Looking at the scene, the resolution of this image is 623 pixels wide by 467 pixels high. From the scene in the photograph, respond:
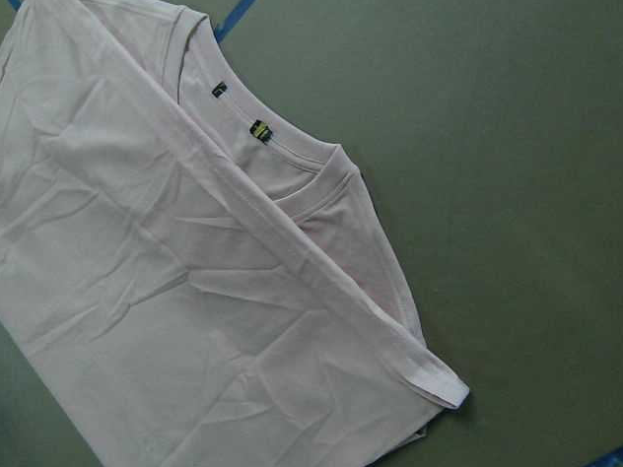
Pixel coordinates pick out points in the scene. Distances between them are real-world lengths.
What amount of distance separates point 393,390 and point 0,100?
0.462 meters

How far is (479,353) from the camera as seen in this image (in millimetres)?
303

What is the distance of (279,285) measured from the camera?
13.90 inches

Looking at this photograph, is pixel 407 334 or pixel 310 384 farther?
pixel 310 384

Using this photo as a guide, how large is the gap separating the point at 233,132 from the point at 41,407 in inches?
13.73

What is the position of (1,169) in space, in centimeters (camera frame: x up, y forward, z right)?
(6.4, 46.1, -31.4)

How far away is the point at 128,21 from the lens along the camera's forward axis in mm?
389

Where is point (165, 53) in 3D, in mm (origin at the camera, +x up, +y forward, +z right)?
(149, 377, -121)

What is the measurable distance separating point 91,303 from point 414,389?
0.302 metres

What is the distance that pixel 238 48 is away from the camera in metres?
0.352

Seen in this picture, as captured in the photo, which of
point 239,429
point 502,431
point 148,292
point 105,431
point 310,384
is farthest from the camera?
point 105,431

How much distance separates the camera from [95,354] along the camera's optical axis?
431 millimetres

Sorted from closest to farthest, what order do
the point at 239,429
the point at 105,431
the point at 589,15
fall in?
the point at 589,15
the point at 239,429
the point at 105,431

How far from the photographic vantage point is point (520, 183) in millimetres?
287

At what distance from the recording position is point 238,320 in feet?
1.210

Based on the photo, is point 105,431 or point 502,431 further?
point 105,431

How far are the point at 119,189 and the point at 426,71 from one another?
27.6 cm

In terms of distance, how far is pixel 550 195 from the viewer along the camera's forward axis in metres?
0.282

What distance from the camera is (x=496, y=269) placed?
0.296 meters

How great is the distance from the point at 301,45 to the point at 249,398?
0.276 metres

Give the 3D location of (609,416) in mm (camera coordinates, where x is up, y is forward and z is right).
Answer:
(-112, 277, 182)

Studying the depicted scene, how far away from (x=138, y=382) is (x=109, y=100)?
25.4 centimetres

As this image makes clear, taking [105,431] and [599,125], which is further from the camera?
[105,431]
